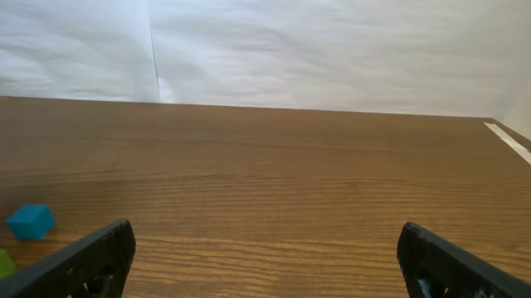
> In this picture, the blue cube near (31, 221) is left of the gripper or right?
Left
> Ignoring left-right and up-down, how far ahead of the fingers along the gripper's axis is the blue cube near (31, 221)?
14.1 centimeters
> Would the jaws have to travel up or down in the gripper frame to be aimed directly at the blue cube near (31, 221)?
Down
